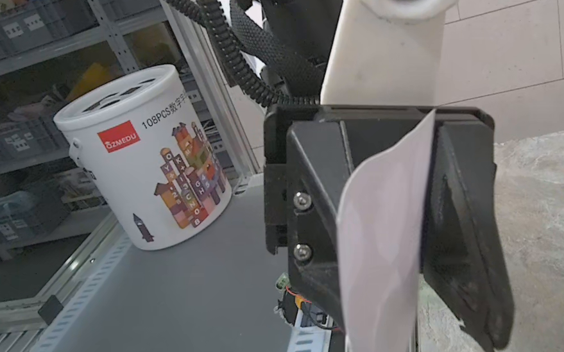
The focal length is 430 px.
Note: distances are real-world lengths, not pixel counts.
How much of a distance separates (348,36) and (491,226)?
8.1 centimetres

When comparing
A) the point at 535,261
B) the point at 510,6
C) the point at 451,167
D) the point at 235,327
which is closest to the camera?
the point at 451,167

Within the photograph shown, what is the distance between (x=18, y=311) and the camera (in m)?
0.715

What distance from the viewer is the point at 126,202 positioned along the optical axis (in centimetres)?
69.3

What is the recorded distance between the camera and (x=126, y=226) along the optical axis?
72.7 cm

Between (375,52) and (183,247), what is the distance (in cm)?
60.3

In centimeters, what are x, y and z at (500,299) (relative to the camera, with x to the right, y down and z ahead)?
(6.3, 3.3, 11.7)

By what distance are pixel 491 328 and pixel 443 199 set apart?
1.60 inches

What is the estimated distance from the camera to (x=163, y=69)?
725 millimetres

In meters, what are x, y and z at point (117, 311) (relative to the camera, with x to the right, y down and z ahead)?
(-0.217, 0.170, 0.651)

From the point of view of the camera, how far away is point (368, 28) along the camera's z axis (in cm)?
15.4

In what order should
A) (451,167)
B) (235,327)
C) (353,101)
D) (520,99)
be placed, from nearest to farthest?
(451,167) → (353,101) → (235,327) → (520,99)

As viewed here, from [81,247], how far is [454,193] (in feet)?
2.651

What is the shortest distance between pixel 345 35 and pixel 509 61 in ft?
1.851

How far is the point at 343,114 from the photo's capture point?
0.164 m

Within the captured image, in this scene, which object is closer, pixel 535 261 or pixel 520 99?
pixel 535 261

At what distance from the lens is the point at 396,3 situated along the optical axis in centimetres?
14.4

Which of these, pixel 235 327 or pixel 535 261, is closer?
pixel 535 261

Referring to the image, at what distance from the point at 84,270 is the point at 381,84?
724 mm

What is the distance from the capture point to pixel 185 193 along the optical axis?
698mm

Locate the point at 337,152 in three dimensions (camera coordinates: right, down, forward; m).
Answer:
(0.020, -0.008, 0.152)

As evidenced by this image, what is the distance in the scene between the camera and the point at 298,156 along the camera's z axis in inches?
6.10

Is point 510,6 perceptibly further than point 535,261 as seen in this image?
Yes
